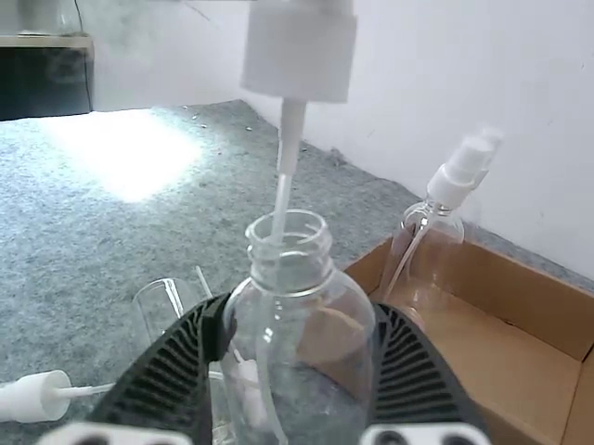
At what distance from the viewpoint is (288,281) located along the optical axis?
0.107 m

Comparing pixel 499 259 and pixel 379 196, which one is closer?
pixel 499 259

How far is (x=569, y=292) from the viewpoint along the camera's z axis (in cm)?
30.9

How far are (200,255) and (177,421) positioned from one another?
279 millimetres

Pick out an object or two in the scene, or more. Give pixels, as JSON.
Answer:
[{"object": "open clear bottle", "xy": [292, 324]}]

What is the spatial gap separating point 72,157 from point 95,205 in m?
0.118

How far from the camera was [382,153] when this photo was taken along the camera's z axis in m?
0.600

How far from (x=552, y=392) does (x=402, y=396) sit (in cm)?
26.2

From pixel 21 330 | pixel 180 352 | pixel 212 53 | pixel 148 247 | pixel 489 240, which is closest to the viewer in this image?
pixel 180 352

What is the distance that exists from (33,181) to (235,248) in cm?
22.6

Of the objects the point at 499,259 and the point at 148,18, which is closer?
the point at 499,259

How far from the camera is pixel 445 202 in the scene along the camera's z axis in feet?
0.864

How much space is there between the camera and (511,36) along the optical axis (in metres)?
0.444

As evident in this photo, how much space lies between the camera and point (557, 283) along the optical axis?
312 mm

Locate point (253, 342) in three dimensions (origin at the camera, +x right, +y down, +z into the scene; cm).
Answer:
(-1.4, 3.2, 11.1)

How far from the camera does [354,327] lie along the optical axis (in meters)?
0.110

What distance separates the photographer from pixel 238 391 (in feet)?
0.374

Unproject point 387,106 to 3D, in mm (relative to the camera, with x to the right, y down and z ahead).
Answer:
(112, -161, 573)
